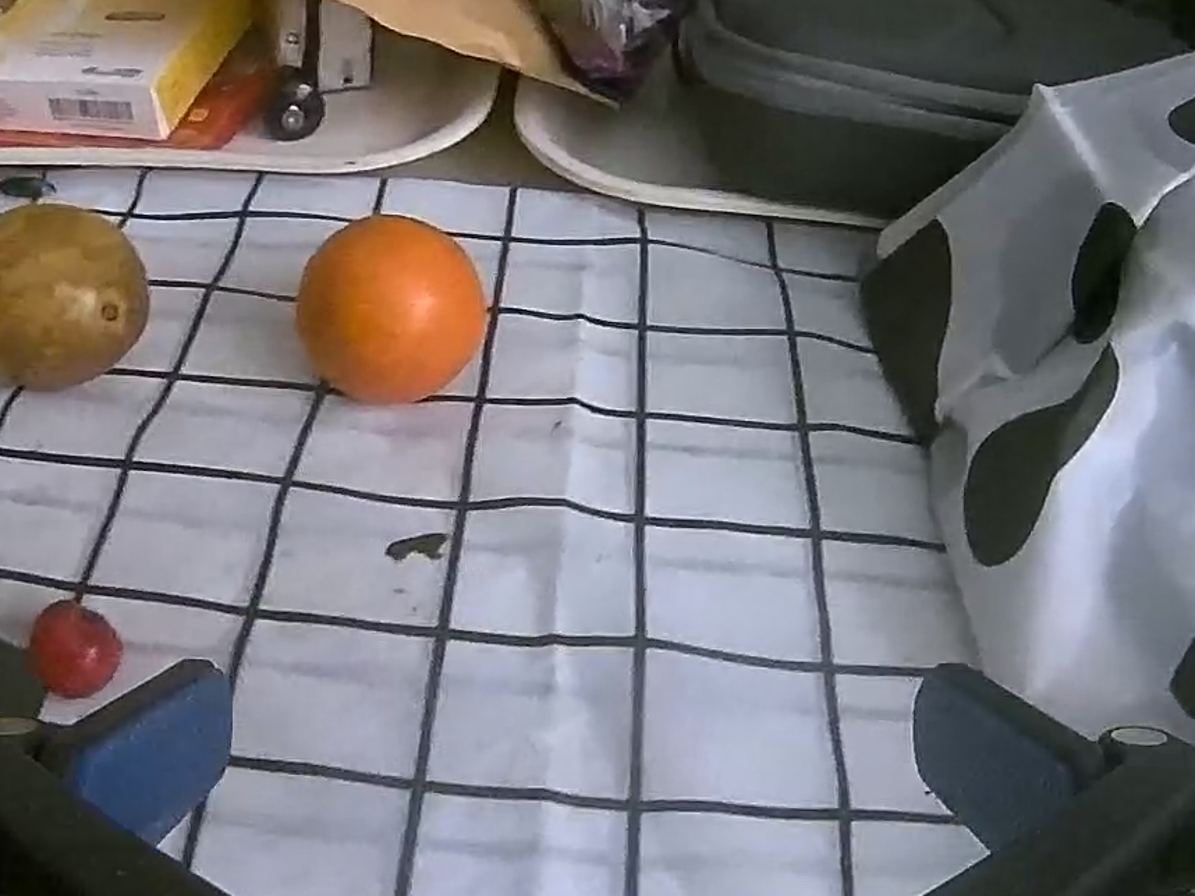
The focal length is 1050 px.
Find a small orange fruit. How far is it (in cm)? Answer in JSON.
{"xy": [392, 312], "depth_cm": 26.6}
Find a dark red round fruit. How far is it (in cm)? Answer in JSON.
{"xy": [74, 645], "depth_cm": 21.2}
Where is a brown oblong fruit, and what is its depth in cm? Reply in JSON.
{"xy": [43, 287], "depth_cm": 25.8}
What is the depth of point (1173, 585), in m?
0.218
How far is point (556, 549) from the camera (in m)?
0.260
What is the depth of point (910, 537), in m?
0.271
